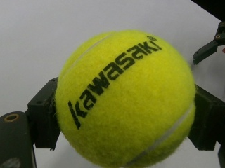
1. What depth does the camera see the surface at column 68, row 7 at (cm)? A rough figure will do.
26
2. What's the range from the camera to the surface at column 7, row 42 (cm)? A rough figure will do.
20
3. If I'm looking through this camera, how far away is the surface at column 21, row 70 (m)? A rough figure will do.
0.19
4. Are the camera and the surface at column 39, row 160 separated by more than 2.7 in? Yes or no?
Yes.
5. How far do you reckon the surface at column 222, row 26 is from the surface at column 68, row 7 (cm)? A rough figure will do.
25
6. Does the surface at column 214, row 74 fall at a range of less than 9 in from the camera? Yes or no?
No.
